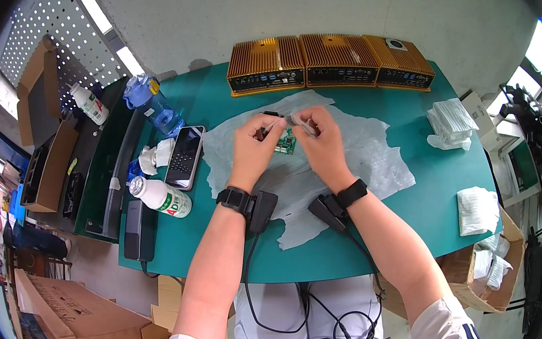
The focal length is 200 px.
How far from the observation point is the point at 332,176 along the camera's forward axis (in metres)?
0.309

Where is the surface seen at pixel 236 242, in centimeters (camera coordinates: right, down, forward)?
(-5.5, 11.5, 30.7)

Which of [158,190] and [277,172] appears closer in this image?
[158,190]

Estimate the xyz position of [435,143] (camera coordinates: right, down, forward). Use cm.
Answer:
(36.2, -6.5, 33.9)

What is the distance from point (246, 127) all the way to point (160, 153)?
0.825 ft

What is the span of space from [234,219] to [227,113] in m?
0.268

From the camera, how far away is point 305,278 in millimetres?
303

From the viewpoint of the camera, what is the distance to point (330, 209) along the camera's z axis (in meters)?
0.306

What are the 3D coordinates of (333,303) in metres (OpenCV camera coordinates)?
(0.165, 0.348, 0.431)

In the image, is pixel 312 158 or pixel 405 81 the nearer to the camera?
pixel 312 158

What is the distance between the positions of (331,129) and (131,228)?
0.429m

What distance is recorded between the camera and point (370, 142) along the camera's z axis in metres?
0.376

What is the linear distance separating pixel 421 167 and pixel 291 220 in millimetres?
298

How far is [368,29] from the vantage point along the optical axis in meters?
0.440

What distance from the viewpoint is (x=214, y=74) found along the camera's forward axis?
1.817 ft

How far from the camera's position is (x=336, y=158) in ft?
1.010

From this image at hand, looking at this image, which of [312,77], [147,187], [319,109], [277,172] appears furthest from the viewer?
[312,77]

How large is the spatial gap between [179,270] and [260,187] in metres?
0.242

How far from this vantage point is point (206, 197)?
383 mm

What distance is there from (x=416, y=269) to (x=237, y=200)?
307 millimetres

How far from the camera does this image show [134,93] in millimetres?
324

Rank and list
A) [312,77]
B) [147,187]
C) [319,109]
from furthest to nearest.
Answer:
[312,77]
[319,109]
[147,187]

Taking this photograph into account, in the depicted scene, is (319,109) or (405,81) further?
(405,81)
